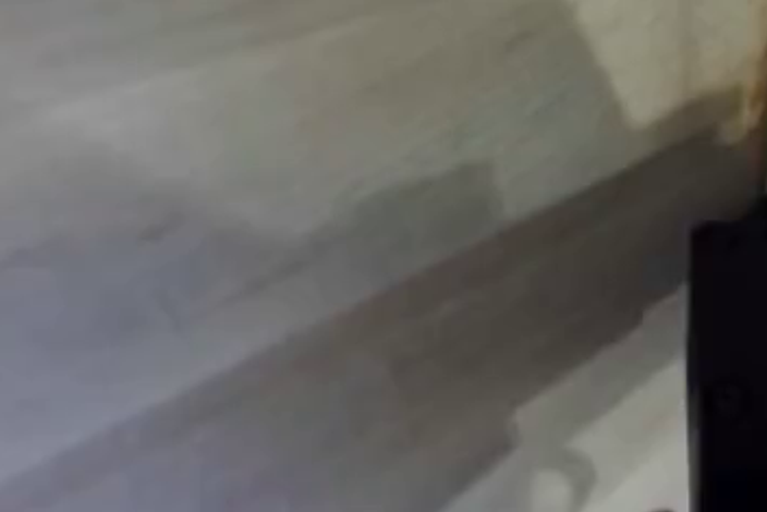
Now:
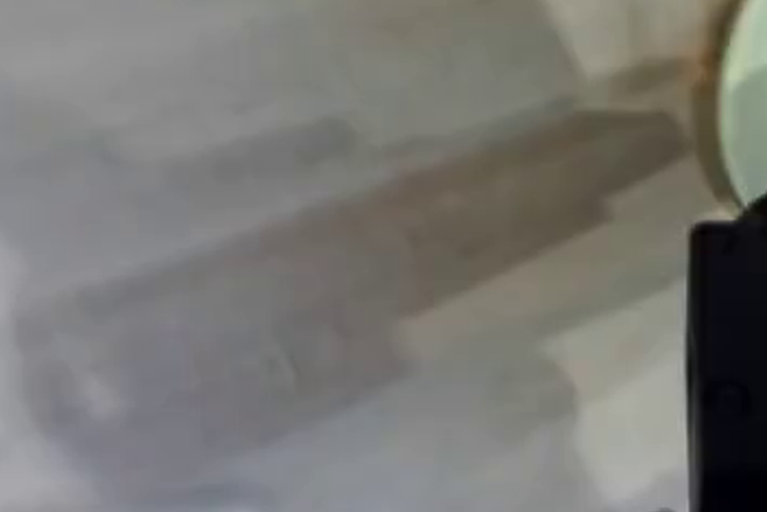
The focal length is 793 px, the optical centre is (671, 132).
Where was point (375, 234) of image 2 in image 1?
[362, 365]
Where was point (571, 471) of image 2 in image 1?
out of view
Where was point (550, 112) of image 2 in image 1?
[585, 176]
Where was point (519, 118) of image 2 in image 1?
[549, 189]
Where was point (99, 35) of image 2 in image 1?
out of view
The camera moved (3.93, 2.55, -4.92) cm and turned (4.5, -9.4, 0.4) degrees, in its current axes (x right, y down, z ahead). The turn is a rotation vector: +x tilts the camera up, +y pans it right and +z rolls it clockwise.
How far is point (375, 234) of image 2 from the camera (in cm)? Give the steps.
In image 1: (362, 365)
Lens distortion: small
Without the rotation = (362, 365) rotated by (-4.5, 9.4, -0.4) degrees = (500, 423)
Shift in y = 423 - 234 = 189 px
Pixels from centre = 423 - 132 = 291 px
Depth = (focal length · move down - pixels from centre · move ahead) / shift = (793 · 2.55 - 291 · (-4.92)) / 189 = (2022.15 - (-1431.72)) / 189 = 3453.87 / 189 = 18.3 cm
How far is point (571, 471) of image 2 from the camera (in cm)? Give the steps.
In image 1: out of view, so can't triangulate
Depth ≈ 24.3 cm
